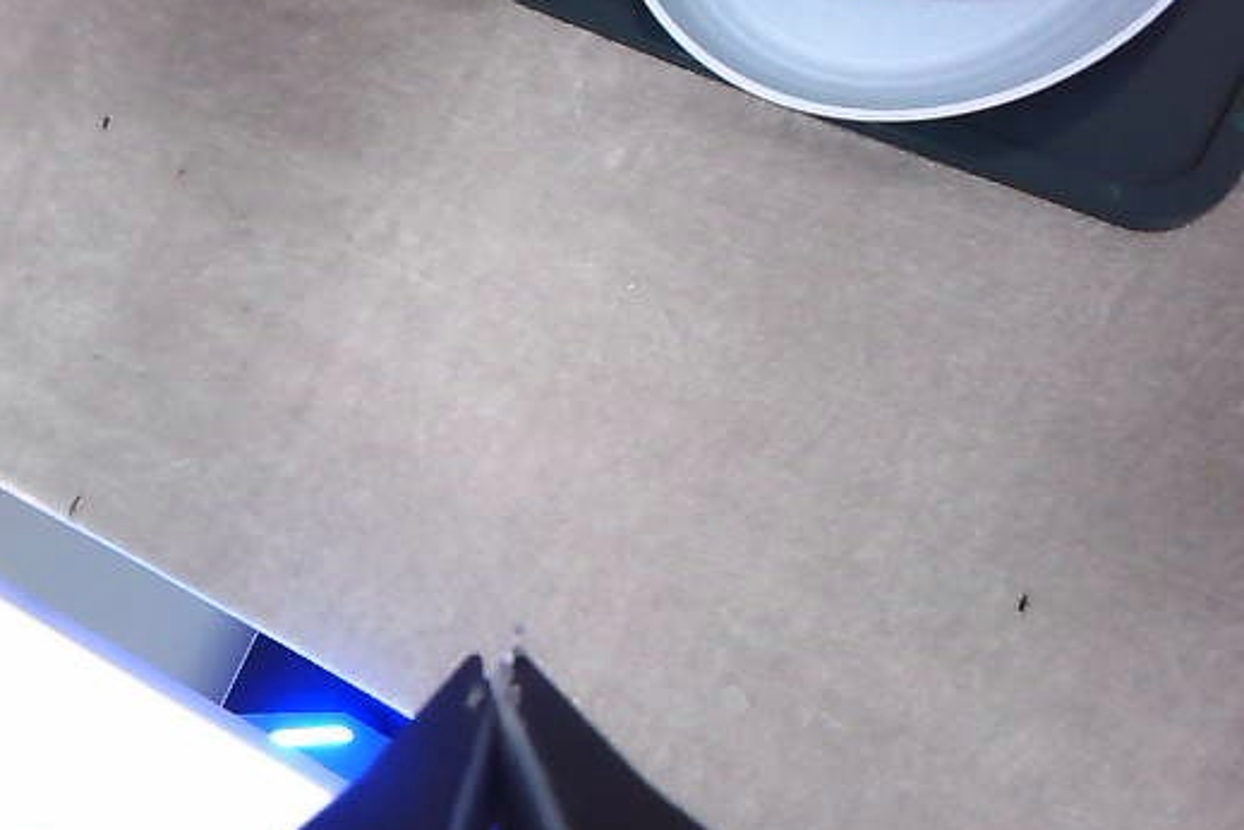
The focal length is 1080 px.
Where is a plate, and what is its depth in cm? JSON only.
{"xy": [816, 44], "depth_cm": 36.7}
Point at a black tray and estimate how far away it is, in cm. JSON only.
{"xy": [1134, 142], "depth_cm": 34.0}
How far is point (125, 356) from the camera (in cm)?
43.1
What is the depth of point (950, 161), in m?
0.355
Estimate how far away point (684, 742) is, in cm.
36.0
